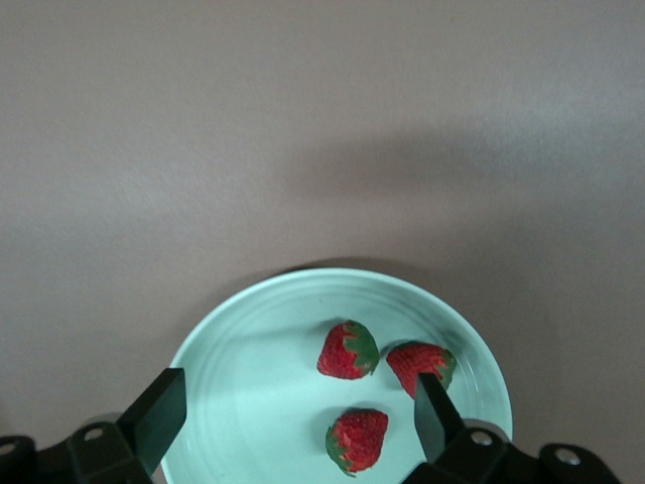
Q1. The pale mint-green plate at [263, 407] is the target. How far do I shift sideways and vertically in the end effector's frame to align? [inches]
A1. left by 1.1 inches and down by 1.7 inches

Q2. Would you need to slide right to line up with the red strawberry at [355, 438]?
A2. yep

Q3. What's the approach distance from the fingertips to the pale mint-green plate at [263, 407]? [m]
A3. 0.072 metres

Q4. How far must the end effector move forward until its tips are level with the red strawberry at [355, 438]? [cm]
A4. 4.9 centimetres

